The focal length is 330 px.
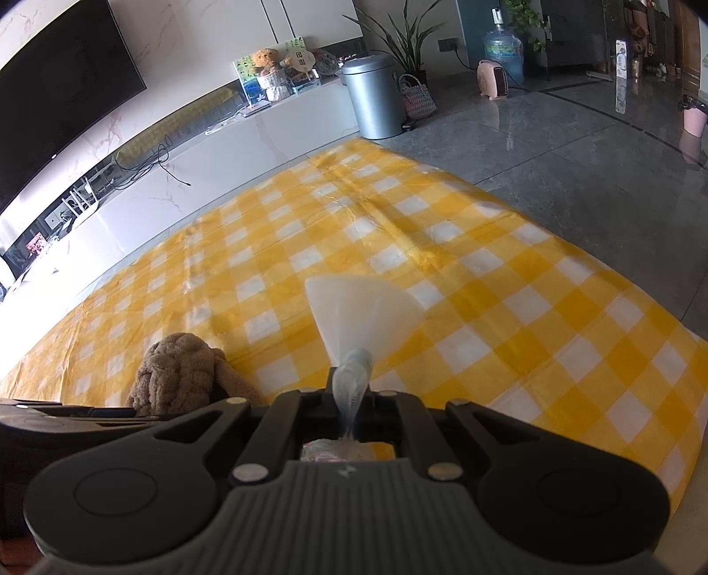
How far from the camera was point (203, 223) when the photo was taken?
1.440ft

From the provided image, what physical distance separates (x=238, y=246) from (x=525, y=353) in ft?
1.028

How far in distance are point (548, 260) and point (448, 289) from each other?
0.294 feet

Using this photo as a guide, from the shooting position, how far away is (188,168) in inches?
52.35

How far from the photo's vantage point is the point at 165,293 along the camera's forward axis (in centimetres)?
34.9

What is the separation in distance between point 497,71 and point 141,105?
190.6 cm

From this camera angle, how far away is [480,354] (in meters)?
0.203

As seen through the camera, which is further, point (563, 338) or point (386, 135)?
point (386, 135)

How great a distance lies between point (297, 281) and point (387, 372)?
129 millimetres

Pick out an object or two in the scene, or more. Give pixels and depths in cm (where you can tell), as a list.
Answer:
- grey bin (376, 97): 129.1 cm
- white mesh bag (363, 309)
- low white cabinet (220, 150): 134.9 cm

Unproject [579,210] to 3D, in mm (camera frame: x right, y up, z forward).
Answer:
(701, 267, 812)

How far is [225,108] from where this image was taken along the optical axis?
146.6cm

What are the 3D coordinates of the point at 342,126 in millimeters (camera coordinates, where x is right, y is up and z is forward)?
(-33, 869, 1528)

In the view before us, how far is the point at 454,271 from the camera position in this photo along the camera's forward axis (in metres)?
0.253

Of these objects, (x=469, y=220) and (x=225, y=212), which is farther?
(x=225, y=212)

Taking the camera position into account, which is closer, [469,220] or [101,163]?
[469,220]

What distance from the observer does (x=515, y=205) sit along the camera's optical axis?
89.5cm

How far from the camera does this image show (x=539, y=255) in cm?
23.9
